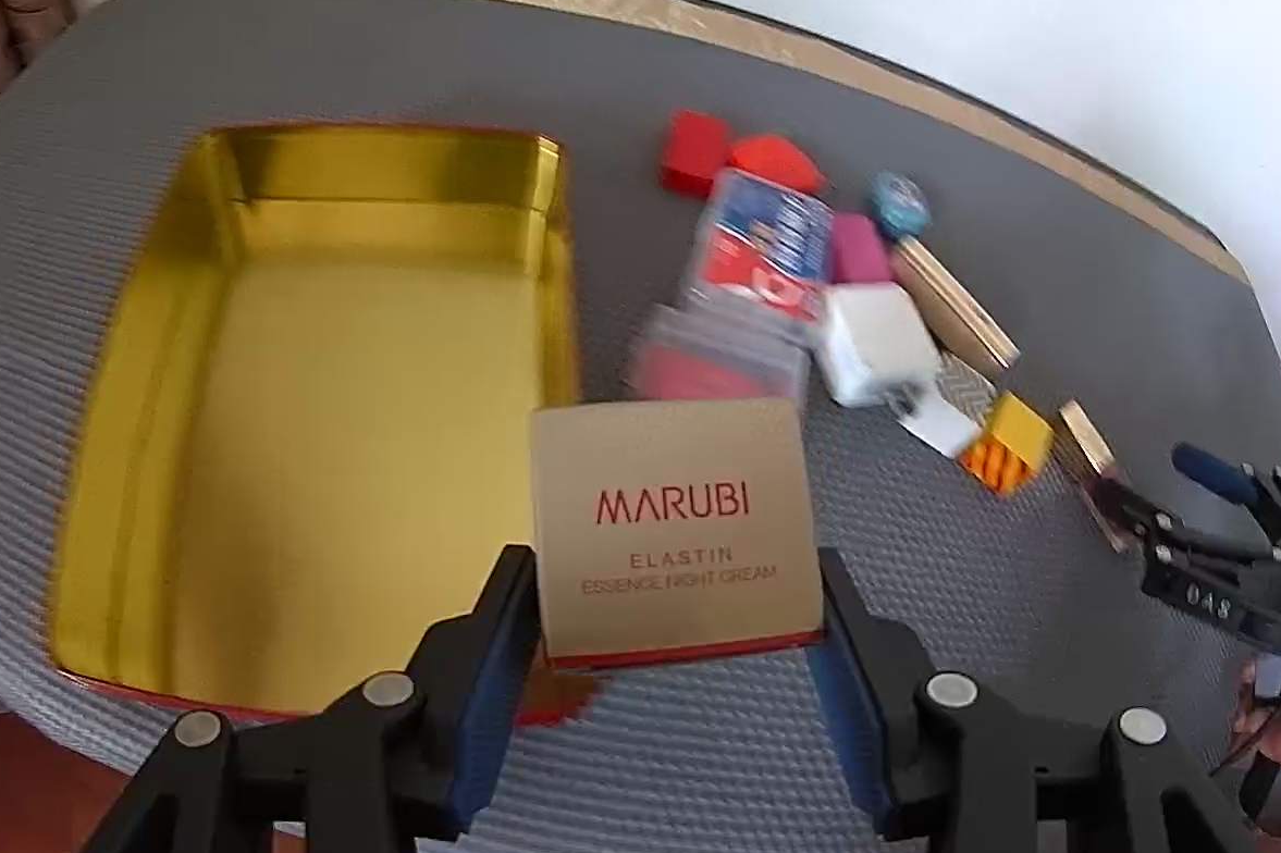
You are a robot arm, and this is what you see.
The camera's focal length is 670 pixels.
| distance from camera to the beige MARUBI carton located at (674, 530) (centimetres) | 10 |
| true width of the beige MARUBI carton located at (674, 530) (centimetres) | 4 |
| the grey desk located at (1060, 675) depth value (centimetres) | 27 |
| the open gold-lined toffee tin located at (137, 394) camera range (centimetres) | 20 |
